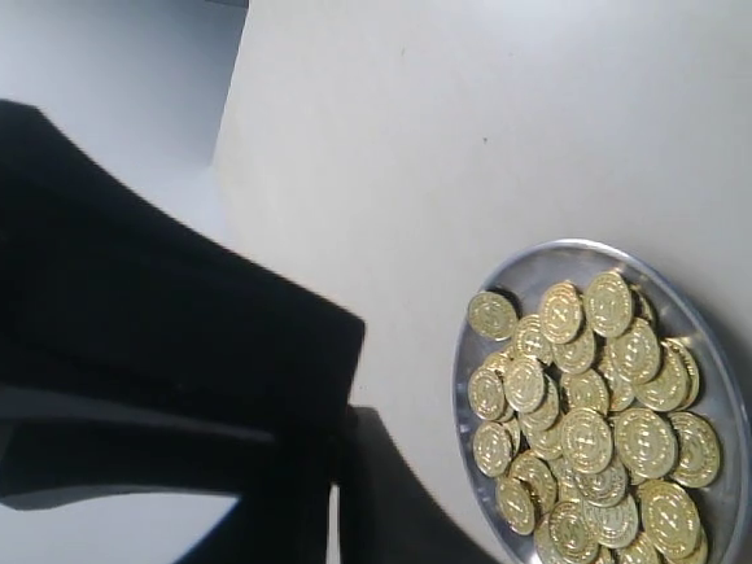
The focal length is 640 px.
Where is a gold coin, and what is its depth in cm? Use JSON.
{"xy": [695, 472], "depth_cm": 29.7}
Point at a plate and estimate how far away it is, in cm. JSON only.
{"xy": [528, 272], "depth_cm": 39.2}
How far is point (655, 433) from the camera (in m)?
0.31
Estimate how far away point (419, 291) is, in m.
0.52
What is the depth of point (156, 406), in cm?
9.4
